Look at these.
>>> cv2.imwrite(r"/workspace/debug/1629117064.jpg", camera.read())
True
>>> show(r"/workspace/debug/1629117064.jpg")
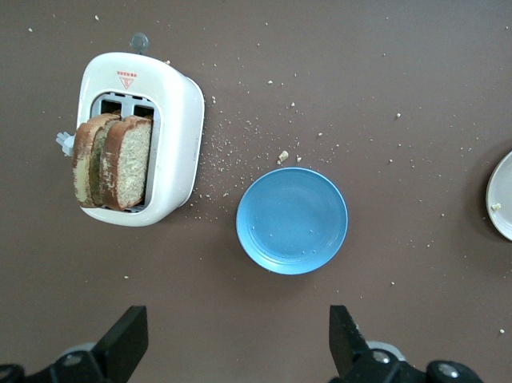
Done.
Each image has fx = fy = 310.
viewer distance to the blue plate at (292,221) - 0.57 meters.
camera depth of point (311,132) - 0.54 meters.
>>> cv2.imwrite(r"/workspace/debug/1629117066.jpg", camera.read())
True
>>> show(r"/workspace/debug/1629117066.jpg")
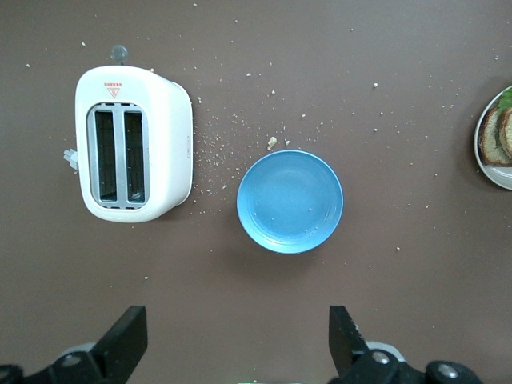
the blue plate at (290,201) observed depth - 0.59 meters.
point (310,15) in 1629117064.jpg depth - 0.51 meters.
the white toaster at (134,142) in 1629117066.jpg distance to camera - 0.45 meters.
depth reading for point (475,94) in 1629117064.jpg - 0.53 meters.
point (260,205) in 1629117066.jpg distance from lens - 0.60 meters.
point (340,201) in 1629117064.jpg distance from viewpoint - 0.54 meters.
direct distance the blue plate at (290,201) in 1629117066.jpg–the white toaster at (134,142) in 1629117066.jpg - 0.29 meters.
